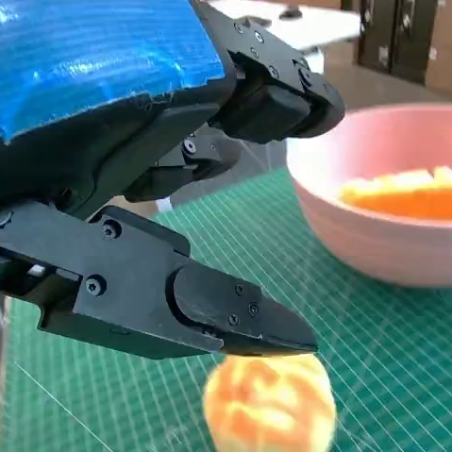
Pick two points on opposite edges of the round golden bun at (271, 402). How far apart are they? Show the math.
Actual size ≈ 7.4 cm
Opposite edges: (203, 402), (335, 402)
Size in pixels = 335 - 203 = 132 px
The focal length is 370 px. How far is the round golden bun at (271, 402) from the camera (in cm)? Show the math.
Distance = focal length * actual size / size in pixels = 370 * 7.4 / 132 = 20.7 cm
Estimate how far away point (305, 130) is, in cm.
11.8
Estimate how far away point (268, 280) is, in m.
0.33
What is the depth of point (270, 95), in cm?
9.8
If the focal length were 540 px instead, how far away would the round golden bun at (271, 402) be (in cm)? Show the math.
Distance = focal length * actual size / size in pixels = 540 * 7.4 / 132 = 30.3 cm
